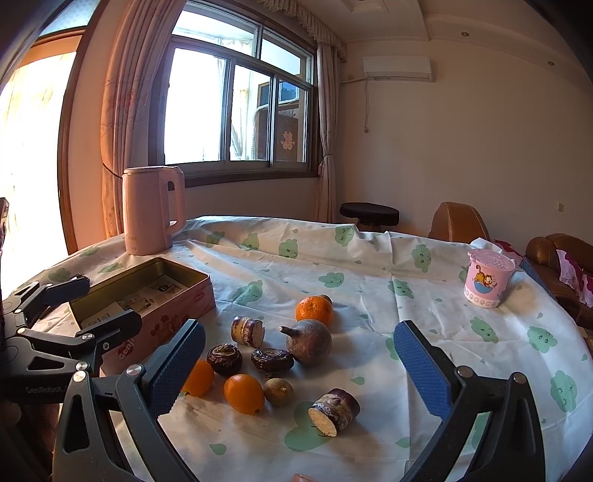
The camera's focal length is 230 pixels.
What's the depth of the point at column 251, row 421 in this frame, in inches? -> Roughly 6.0in from the viewpoint.
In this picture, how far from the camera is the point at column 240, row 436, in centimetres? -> Estimated at 13.7cm.
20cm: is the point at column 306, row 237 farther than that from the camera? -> yes
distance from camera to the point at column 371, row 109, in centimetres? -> About 213.2cm.
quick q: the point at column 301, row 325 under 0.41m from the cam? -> yes
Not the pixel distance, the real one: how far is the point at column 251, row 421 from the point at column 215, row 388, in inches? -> About 2.0in, straight-line.
